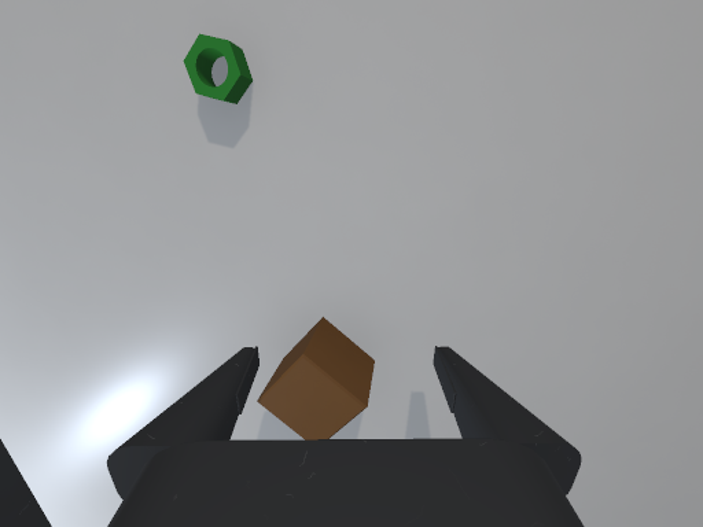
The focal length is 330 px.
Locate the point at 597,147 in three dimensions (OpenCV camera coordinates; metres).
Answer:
(0.115, -0.054, 0.153)

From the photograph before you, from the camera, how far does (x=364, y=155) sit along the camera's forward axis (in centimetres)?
17.0

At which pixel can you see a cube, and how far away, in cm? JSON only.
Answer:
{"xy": [320, 383], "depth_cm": 16.6}

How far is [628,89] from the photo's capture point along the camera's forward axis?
14.4 cm

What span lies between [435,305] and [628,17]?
0.502 ft

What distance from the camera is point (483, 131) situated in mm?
158

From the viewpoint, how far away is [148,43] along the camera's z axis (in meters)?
0.171

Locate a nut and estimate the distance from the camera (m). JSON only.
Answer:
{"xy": [205, 63], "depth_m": 0.163}

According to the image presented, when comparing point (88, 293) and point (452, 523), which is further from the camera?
point (88, 293)

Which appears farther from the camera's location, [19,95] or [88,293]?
[88,293]

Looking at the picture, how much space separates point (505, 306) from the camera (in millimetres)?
183

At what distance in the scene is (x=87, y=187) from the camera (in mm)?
203

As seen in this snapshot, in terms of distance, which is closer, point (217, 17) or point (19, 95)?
point (217, 17)

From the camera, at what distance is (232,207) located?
191mm

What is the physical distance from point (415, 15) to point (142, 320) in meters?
0.245

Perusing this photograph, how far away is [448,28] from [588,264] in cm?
13.4

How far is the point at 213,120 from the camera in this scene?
6.99 inches

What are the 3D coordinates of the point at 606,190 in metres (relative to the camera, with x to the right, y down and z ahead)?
(0.123, -0.035, 0.157)

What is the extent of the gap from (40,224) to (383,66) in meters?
0.239
